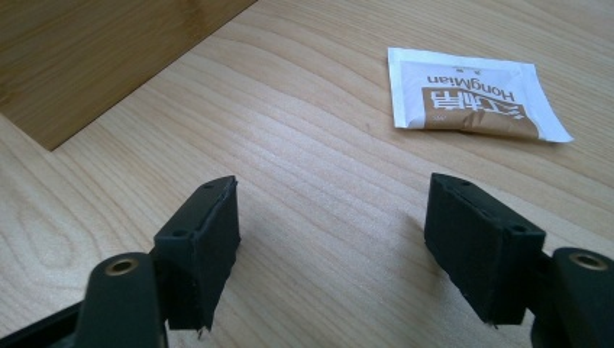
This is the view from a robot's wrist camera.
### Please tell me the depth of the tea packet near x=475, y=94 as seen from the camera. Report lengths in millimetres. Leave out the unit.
127

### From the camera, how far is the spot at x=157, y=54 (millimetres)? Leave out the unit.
140

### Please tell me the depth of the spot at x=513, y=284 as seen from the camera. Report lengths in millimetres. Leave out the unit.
64

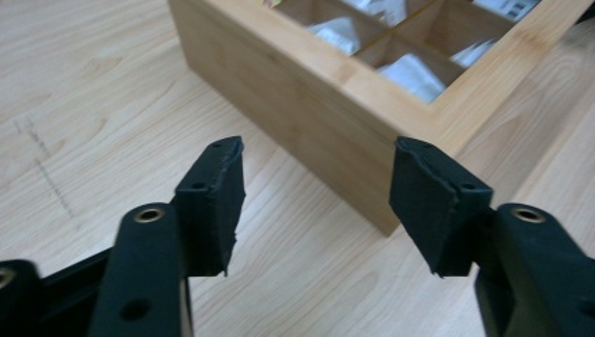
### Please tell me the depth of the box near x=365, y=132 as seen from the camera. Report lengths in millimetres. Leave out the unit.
153

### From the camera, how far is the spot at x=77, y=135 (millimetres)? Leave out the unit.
233

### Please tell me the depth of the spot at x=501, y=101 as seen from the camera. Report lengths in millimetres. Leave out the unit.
147

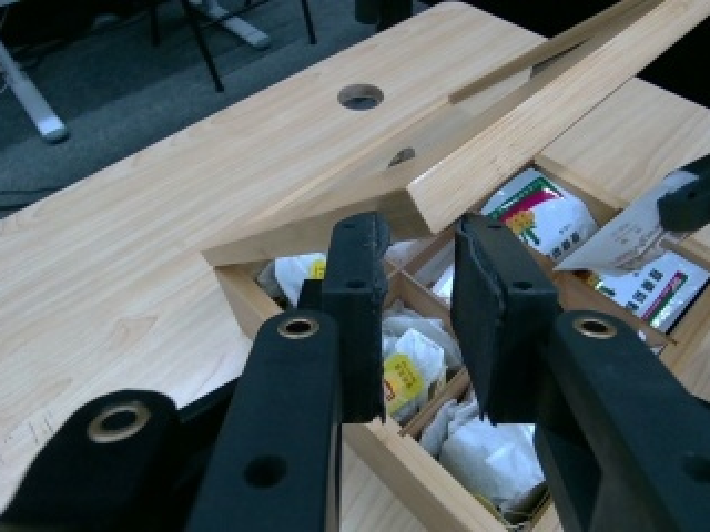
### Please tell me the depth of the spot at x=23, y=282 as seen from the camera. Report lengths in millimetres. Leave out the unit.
387

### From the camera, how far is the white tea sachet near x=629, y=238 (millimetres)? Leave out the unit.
210

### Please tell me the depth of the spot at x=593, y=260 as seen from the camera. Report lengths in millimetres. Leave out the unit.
225

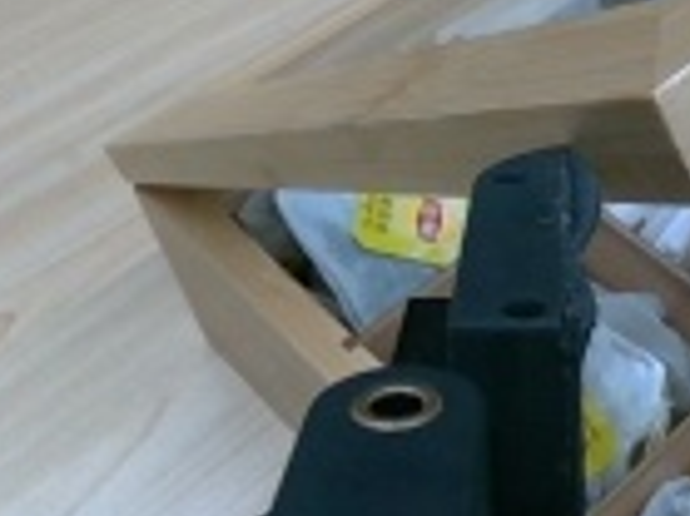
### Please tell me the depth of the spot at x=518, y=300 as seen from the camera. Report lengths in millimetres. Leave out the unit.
81

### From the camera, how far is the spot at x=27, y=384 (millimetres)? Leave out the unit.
356

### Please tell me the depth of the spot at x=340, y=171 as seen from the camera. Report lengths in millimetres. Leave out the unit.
207

